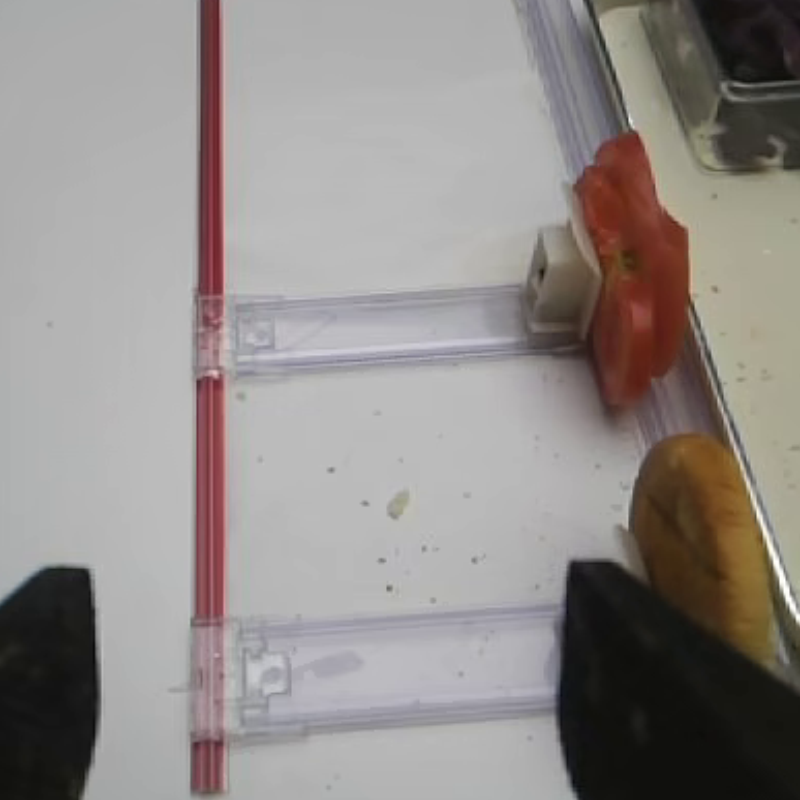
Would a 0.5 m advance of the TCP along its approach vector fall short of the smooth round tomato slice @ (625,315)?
No.
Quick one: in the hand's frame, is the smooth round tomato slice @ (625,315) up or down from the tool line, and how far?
0.030 m down.
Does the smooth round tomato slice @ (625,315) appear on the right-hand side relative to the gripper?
Yes.
